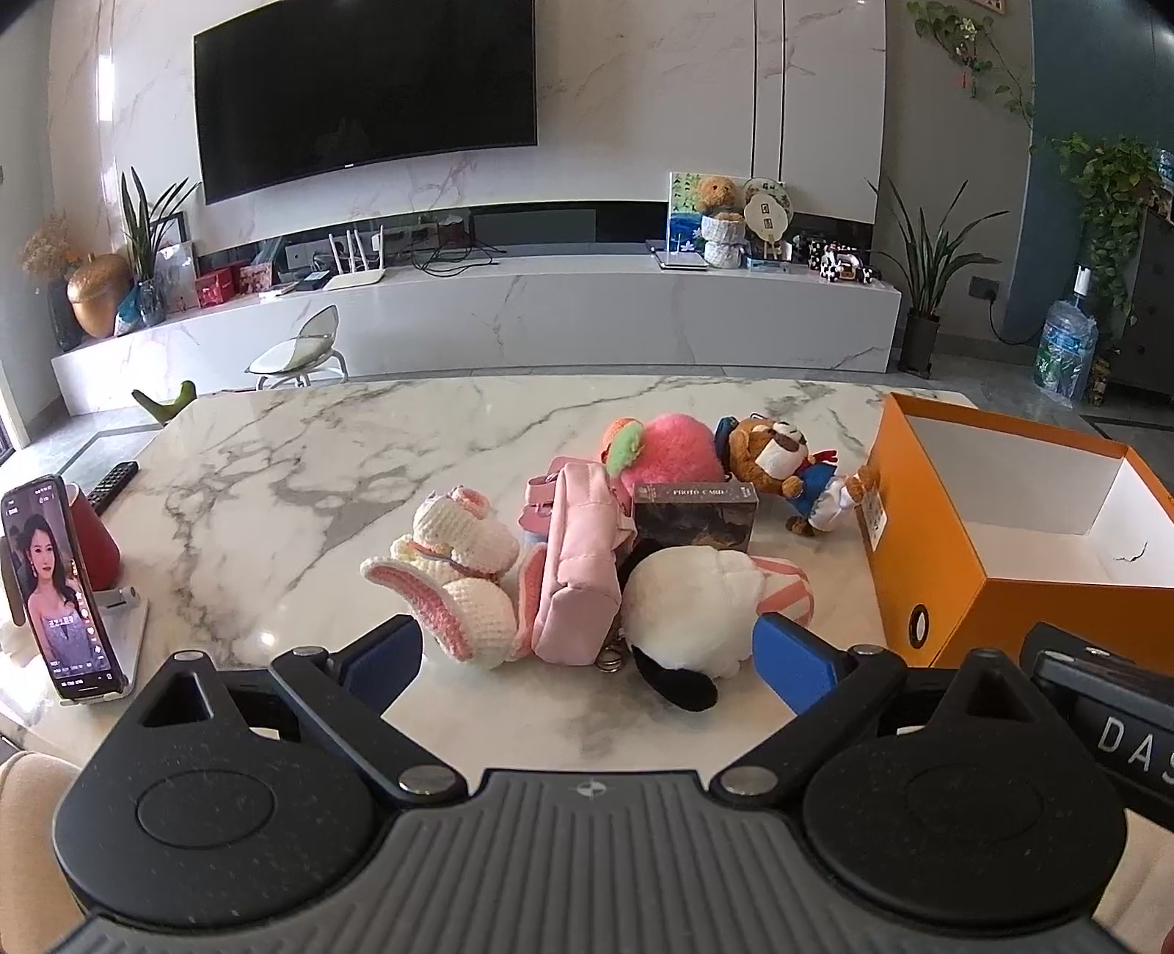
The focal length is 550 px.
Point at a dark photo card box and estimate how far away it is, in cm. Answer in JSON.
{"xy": [695, 514], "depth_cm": 36.6}
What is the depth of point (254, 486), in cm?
47.6
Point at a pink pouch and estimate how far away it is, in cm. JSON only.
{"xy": [580, 566], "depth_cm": 27.7}
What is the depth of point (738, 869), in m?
0.046
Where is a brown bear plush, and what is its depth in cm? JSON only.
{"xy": [789, 463], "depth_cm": 38.5}
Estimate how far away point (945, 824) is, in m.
0.044
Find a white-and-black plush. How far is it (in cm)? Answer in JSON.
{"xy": [690, 617], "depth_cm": 28.4}
